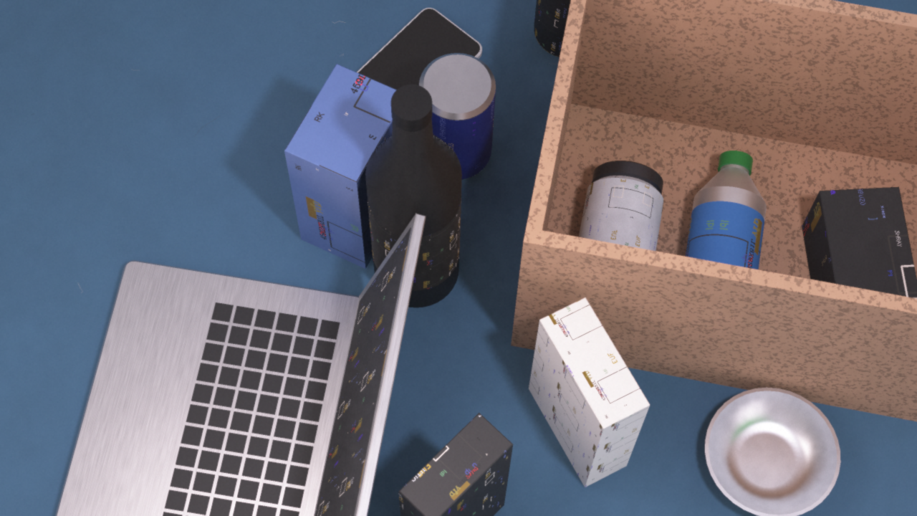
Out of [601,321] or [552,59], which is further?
[552,59]

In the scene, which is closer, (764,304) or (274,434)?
(764,304)

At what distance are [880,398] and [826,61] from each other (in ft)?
0.941

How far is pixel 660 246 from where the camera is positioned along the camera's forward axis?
4.680ft

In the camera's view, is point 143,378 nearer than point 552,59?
Yes

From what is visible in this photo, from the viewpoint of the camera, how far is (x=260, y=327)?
138.0 centimetres

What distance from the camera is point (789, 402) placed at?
134.8 centimetres

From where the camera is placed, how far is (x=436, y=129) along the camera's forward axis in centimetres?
137.1

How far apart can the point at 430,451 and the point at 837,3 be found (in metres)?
0.501

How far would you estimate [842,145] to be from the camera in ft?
4.781

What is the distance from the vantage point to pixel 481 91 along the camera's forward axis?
1.352m

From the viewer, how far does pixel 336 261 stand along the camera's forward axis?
142.0 centimetres

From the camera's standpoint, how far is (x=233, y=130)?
1.472m

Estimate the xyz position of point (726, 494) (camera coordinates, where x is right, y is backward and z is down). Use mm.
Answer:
(221, -1307, 195)

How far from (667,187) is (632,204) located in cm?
9.4

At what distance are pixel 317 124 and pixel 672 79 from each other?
0.336 metres

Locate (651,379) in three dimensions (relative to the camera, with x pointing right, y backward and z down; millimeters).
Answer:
(168, -1378, 106)
